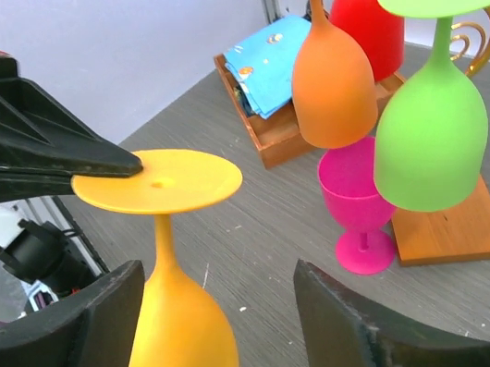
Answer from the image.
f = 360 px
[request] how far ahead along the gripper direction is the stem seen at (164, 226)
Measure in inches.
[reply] 1.2
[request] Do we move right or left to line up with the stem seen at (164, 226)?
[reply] left
